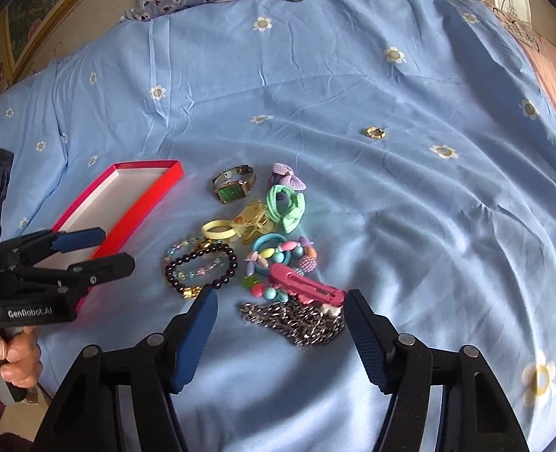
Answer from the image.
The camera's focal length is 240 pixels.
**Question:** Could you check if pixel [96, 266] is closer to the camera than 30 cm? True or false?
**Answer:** true

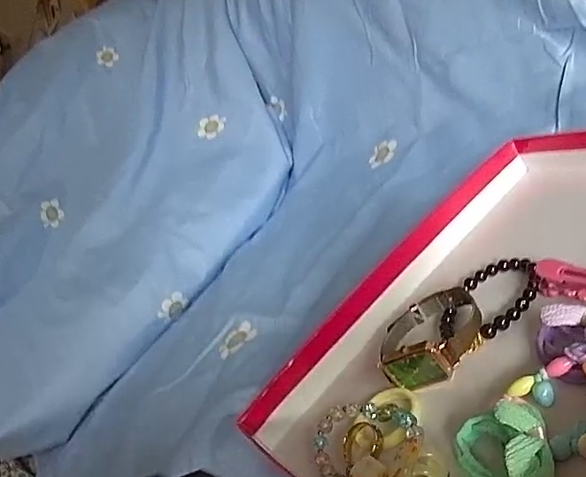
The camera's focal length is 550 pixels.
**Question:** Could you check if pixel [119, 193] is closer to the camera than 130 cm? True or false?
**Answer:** true

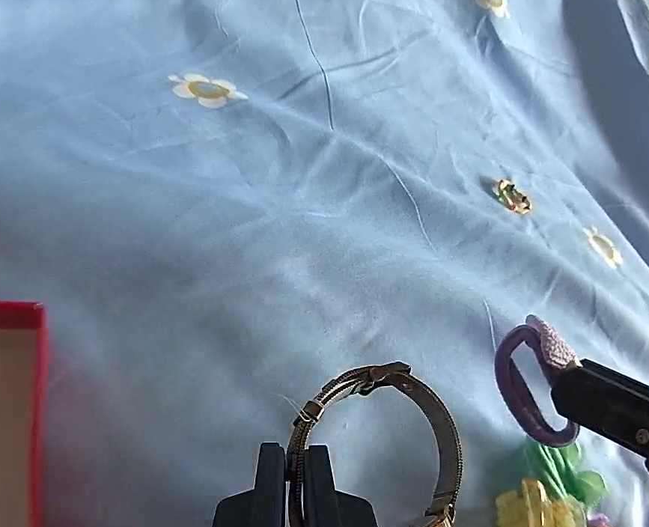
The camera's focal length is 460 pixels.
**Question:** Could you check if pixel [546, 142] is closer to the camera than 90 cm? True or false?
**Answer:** true

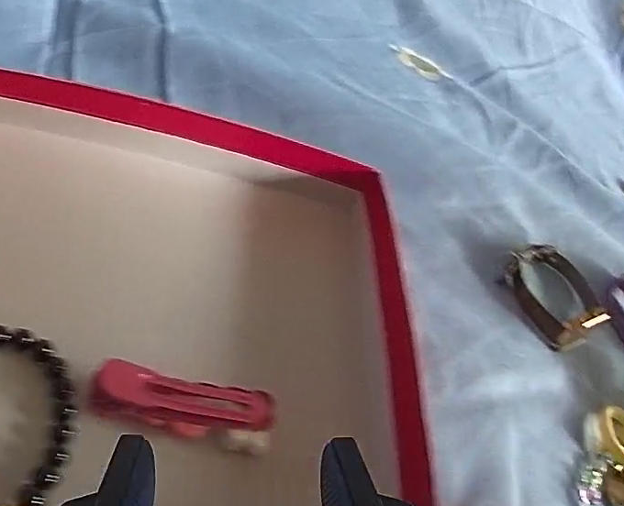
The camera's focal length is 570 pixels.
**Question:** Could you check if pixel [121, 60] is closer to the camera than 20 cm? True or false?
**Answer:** false

